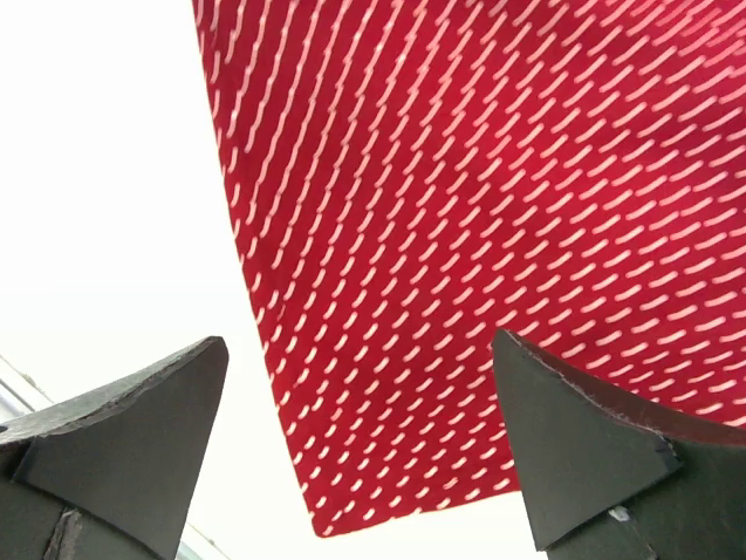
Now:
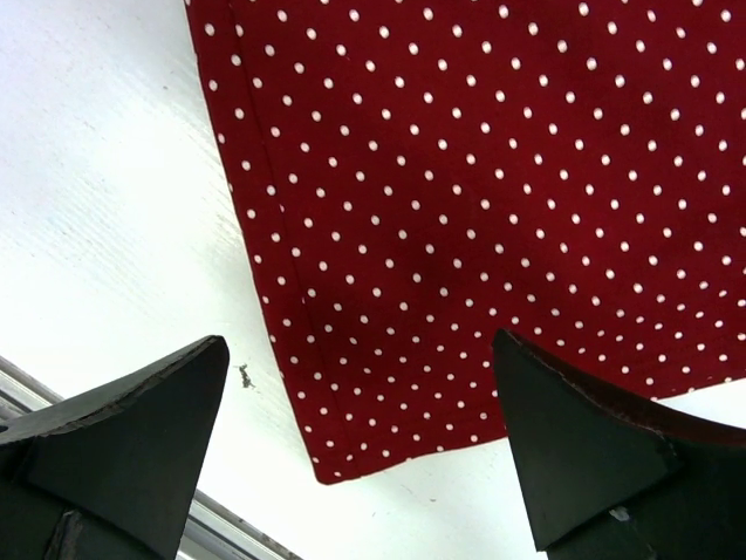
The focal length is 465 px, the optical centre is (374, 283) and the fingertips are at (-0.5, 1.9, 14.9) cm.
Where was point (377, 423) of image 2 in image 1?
[361, 485]
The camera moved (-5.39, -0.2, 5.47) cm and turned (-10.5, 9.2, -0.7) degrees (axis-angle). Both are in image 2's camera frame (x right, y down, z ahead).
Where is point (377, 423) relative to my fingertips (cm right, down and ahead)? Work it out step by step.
Same point in image 1: (361, 485)
Lens distortion: small
Corrected for the turn = (361, 485) rotated by (10.5, -9.2, 0.7) degrees = (286, 392)
Parallax in x = 286 - 377 = -91 px
Pixels from centre = 286 - 374 = -88 px
Depth = (focal length * move right - pixels from centre * move ahead) / parallax = (465 * (-5.39) - (-88) * 5.47) / (-91) = (-2506.35 - (-481.36)) / (-91) = -2024.99 / (-91) = 22.3 cm
Right of the camera = (x - centre x) * depth / focal length = (377 - 374) * 22.3 / 465 = 0.1 cm
Down from the camera = (y - centre y) * depth / focal length = (423 - 283) * 22.3 / 465 = 6.7 cm
From the fingertips = (right, down, depth) - fingertips = (0.1, 6.7, 22.3) - (-0.5, 1.9, 14.9) = (0.6, 4.8, 7.4) cm
Between the fingers? no
